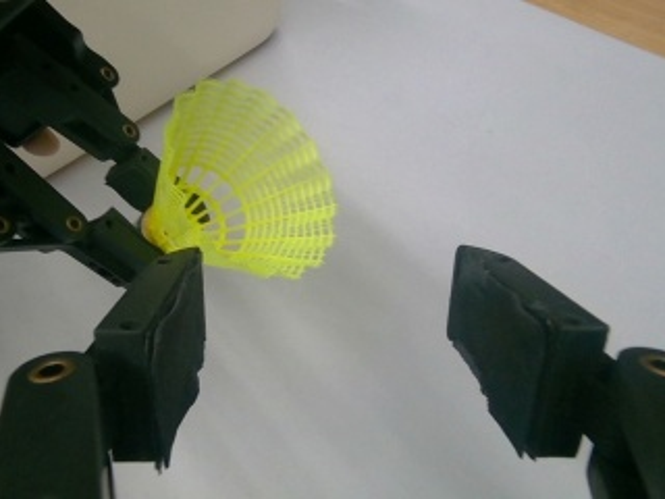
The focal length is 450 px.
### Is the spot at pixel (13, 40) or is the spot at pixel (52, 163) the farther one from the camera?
spot at pixel (52, 163)

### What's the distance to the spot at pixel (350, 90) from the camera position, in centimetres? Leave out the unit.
31.4

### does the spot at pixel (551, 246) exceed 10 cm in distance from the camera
Yes.

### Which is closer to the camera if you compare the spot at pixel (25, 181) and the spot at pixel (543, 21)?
spot at pixel (25, 181)

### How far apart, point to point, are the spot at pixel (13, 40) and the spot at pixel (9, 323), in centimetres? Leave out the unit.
16.8

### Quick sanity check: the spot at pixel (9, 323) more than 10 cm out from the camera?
Yes.

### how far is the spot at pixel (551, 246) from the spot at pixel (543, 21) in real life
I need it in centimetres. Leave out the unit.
19.0

